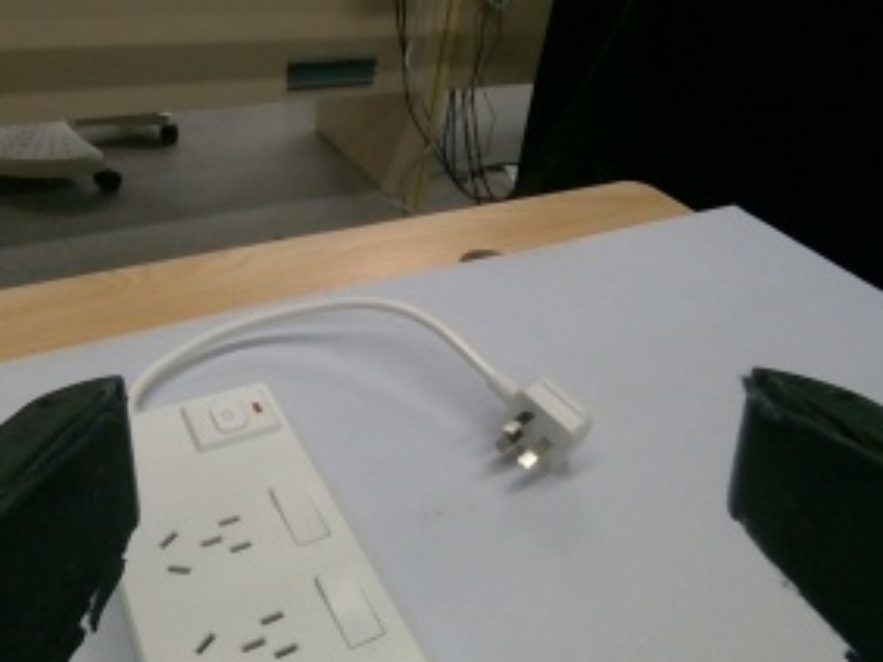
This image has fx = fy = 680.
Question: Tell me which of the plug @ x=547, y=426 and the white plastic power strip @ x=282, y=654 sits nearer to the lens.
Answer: The white plastic power strip sits closer.

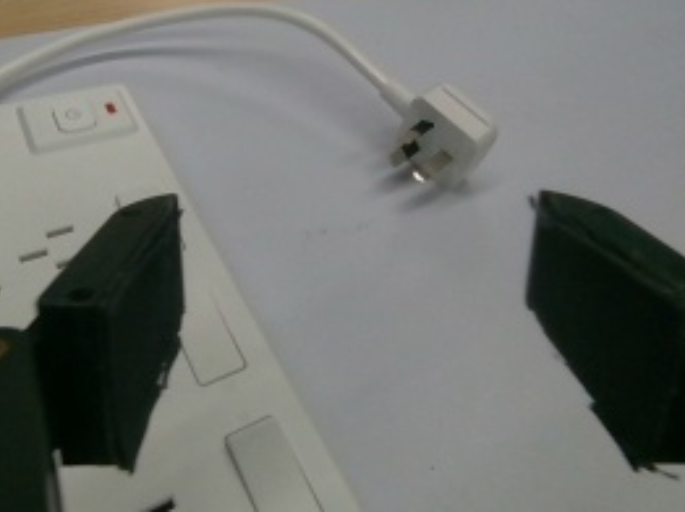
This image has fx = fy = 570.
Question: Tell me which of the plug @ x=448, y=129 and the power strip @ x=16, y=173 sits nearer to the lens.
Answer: The power strip sits closer.

